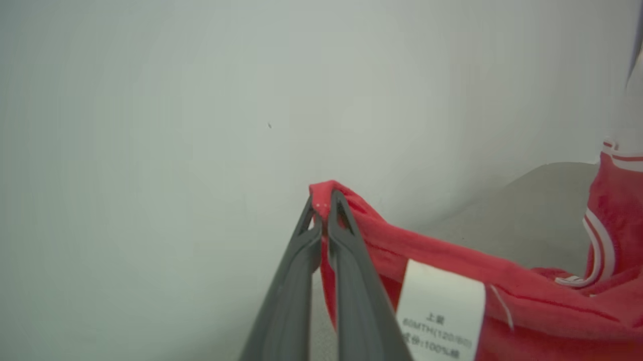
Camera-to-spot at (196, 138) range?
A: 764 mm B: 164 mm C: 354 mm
C
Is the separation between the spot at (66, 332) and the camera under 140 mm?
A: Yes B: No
B
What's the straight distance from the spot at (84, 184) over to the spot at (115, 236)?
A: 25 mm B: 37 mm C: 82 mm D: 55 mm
C
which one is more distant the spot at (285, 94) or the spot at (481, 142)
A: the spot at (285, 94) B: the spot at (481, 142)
B
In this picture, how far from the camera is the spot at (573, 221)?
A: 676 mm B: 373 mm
B
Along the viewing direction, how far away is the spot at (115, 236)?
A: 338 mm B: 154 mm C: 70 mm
A
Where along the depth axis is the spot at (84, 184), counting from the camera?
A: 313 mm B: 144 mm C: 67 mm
A
